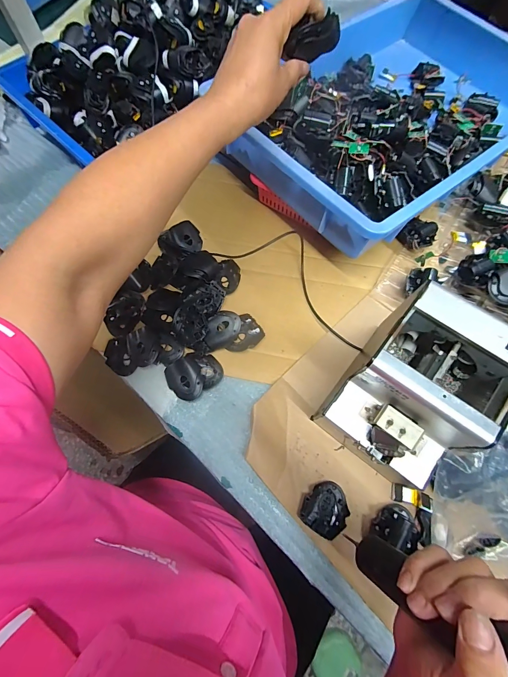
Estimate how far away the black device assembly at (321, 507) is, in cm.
38.4
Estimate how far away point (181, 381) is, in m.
0.430
